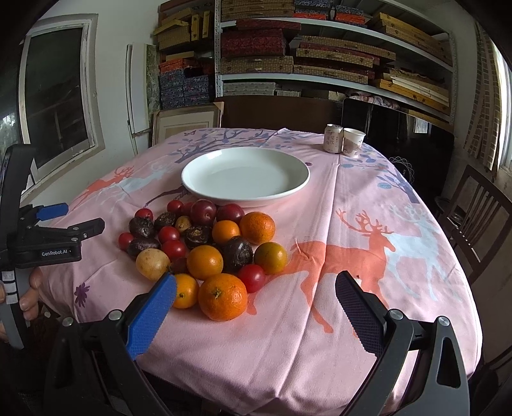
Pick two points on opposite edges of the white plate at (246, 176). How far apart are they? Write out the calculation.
Physical size ≈ 24.6 cm
Opposite edges: (181, 177), (309, 177)
Size in the image = 309 − 181 = 128 px
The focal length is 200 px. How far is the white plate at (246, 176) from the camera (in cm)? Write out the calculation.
Distance = focal length × physical size / size in the image = 200 × 24.6 / 128 = 38.4 cm
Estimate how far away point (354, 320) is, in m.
0.080
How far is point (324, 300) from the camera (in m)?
0.184
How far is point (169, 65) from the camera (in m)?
1.223
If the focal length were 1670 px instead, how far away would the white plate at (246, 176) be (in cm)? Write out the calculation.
Distance = focal length × physical size / size in the image = 1670 × 24.6 / 128 = 321.0 cm
